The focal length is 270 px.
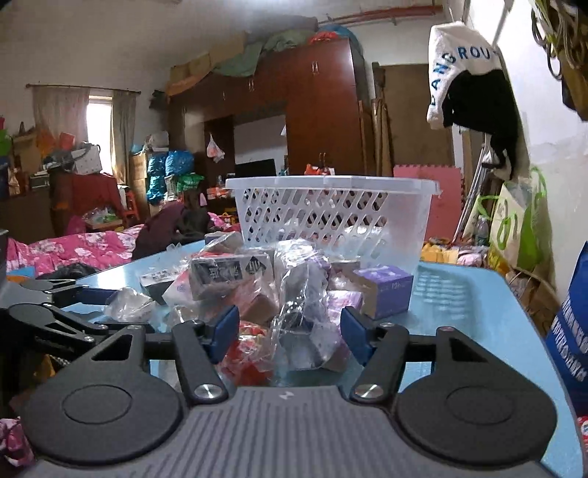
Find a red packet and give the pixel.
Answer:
[246, 352]

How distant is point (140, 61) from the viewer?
9.810 feet

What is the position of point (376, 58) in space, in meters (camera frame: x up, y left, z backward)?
(2.107, -0.956, -2.465)

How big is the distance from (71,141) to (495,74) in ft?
12.413

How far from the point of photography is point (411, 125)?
2484 mm

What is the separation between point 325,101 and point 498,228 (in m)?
2.061

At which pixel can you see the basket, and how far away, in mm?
(330, 181), 276 mm

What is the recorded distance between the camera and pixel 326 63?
2240mm

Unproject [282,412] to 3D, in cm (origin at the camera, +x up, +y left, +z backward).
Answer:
(-3.6, 0.2, -5.1)

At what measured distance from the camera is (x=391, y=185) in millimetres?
244

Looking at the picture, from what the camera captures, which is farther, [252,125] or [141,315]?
[252,125]

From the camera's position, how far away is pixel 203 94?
300.2cm

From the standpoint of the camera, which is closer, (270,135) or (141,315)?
(141,315)

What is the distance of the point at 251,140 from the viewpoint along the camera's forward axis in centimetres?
334.1

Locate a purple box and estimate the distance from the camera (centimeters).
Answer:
[386, 291], 23.2 centimeters

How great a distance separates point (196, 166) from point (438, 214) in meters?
2.918

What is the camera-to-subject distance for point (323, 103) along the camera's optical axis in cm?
236.4

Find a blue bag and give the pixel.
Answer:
[569, 331]

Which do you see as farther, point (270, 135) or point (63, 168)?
point (270, 135)

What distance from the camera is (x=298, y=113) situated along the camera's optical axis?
2.511 m

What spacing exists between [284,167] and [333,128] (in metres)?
0.944
